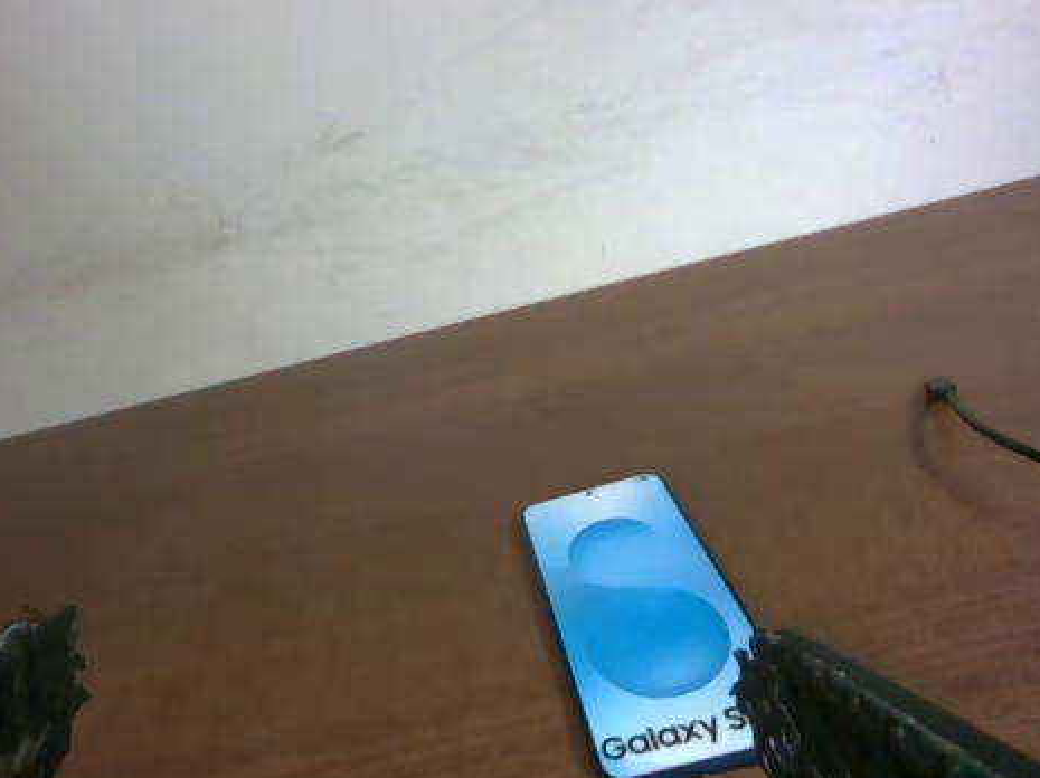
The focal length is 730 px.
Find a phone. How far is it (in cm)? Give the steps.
Pixel: (649, 613)
Edges: (567, 657), (740, 604)
Size in pixels = √((740 − 567)² + (657 − 604)²) = 181 px
Physical size ≈ 7.3 cm
Distance = focal length × physical size / size in pixels = 730 × 7.3 / 181 = 29.4 cm
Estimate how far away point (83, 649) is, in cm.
38.6
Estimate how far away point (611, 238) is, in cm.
59.5
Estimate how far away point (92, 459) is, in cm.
58.5
